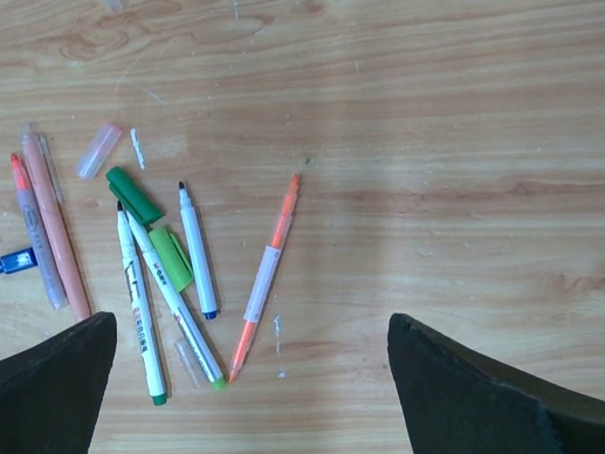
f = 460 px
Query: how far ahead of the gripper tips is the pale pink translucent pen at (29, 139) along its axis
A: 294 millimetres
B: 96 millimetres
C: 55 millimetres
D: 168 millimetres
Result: D
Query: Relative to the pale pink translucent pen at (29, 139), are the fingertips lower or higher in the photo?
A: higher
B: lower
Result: B
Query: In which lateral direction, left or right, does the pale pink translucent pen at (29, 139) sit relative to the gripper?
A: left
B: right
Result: A
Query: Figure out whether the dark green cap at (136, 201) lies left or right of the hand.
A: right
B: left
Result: B
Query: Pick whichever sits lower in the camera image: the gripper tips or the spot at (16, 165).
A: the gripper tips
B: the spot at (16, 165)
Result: A
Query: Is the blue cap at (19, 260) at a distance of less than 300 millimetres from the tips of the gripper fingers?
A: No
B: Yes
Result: B
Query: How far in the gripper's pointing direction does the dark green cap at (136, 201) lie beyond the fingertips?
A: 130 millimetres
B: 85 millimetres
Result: A
